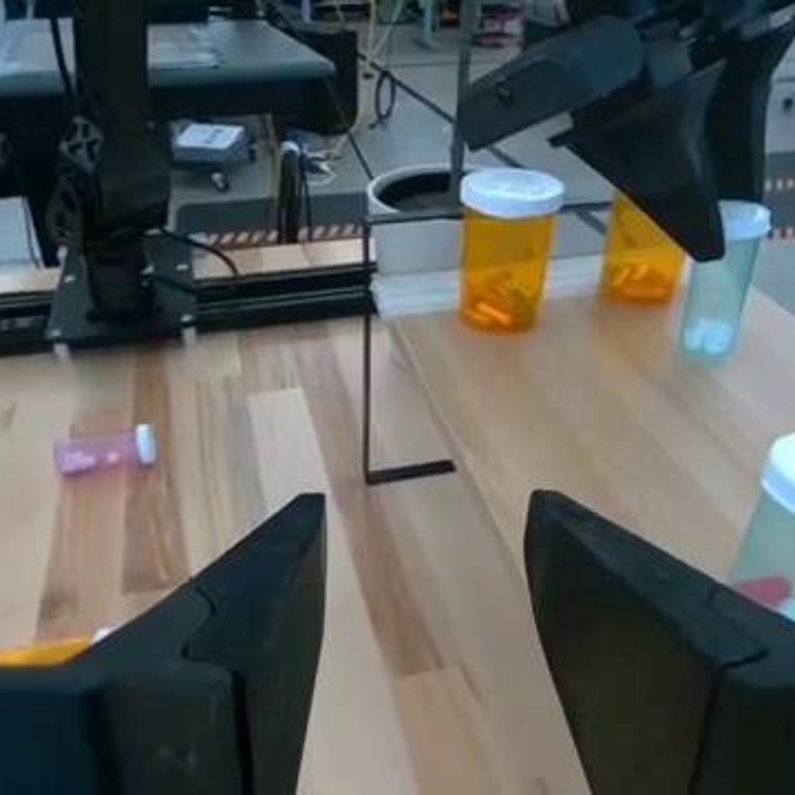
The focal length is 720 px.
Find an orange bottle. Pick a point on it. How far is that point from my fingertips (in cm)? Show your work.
Where the fingertips would meet: at (430, 520), depth: about 10.9 cm
Orange bottle: at (513, 250), depth: about 31.8 cm
Ahead = object depth - fingertip depth = 31.8 - 10.9 = 20.9 cm
Right of the fingertips: about 5.7 cm
Down from the fingertips: about -8.4 cm
Total distance = sqrt(ahead^2 + right^2 + down^2) = sqrt(20.9^2 + 5.7^2 + (-8.4)^2) = 23.2 cm
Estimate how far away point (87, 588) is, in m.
0.40
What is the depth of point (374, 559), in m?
0.42
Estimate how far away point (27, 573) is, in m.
0.41
